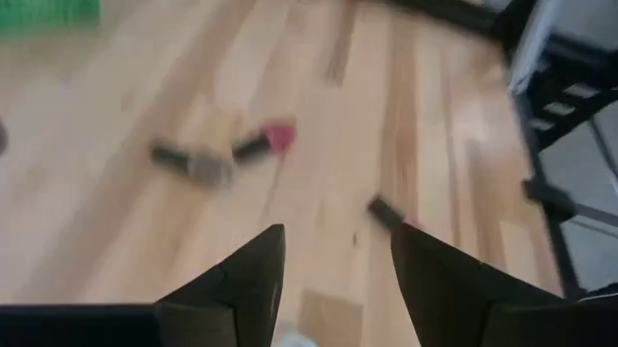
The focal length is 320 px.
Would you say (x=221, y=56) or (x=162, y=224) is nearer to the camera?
(x=162, y=224)

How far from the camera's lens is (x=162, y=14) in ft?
1.222

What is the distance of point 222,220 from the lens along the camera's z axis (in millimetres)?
252

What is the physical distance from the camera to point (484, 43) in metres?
0.516

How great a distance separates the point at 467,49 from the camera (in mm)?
493

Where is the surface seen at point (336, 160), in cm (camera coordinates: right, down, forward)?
(2.6, -1.2, 31.2)

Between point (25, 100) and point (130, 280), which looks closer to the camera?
point (130, 280)

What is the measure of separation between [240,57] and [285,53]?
56mm

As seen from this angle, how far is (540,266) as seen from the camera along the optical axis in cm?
29.8

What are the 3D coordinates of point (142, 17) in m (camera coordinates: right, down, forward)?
(-0.188, -0.176, 0.361)

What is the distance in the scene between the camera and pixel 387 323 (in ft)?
0.779

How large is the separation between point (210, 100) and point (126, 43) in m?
0.113

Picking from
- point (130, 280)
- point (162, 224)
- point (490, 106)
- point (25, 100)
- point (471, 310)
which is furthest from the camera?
point (490, 106)

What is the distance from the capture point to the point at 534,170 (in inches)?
14.65

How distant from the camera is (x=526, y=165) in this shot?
1.229 feet

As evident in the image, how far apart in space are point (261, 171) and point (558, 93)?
0.548 meters

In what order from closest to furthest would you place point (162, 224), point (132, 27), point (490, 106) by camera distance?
point (162, 224), point (132, 27), point (490, 106)

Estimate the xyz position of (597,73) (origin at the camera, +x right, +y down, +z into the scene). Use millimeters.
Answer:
(469, -163, 509)

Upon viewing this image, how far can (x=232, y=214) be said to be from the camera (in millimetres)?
257

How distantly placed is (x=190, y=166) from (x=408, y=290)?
0.214 metres

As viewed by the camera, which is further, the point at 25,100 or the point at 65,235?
the point at 25,100

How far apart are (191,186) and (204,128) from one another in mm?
63

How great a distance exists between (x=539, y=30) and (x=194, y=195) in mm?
507
